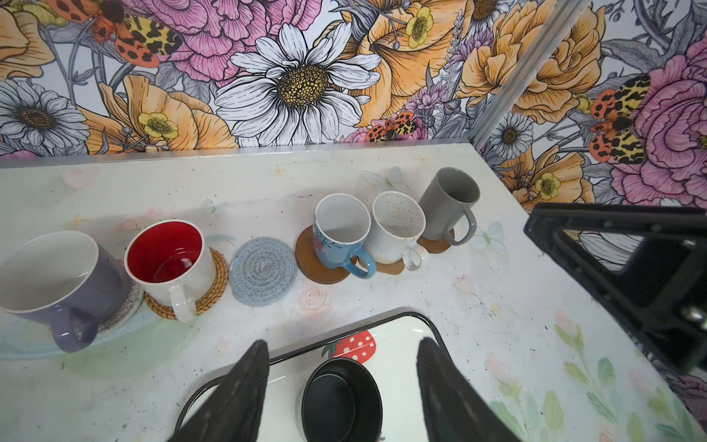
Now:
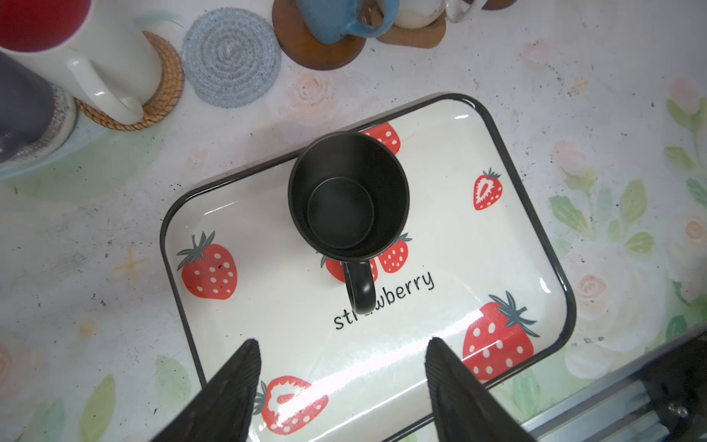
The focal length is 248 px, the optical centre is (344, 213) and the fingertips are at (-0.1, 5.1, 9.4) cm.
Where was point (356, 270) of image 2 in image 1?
out of view
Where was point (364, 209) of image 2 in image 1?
[347, 408]
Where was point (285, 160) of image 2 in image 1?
[290, 356]
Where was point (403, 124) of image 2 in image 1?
[378, 331]
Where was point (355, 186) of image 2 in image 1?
[342, 383]
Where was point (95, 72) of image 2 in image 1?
[183, 290]
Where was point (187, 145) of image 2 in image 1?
[216, 335]
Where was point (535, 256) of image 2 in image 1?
out of view
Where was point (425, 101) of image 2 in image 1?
[393, 315]
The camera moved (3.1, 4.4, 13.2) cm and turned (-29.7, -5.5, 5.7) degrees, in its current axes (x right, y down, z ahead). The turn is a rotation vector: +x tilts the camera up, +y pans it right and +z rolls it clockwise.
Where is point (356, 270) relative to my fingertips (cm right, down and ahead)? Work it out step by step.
Match in image 1: out of view, so can't triangulate
Depth ~ 17.3 cm
Right of the camera ~ 0.8 cm
Down from the camera ~ 3.7 cm
From the fingertips = (right, down, depth) - fingertips = (0.8, 3.7, 17.3) - (-0.1, 5.1, 9.4) = (0.9, -1.4, 7.9) cm
Is that point where the fingertips would close? no
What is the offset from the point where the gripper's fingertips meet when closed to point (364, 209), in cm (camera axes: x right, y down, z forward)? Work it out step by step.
Match in image 1: (347, 408)
Lens distortion: small, but non-square pixels can throw off triangulation
Depth ~ 25.3 cm
Right of the camera = (x - centre x) * depth / focal length = (364 - 344) * 25.3 / 248 = 2.0 cm
Down from the camera = (y - centre y) * depth / focal length = (209 - 213) * 25.3 / 248 = -0.4 cm
From the fingertips = (right, down, depth) - fingertips = (2.0, -0.4, 25.3) - (-0.1, 5.1, 9.4) = (2.1, -5.5, 15.9) cm
Is that point where the fingertips would close? no
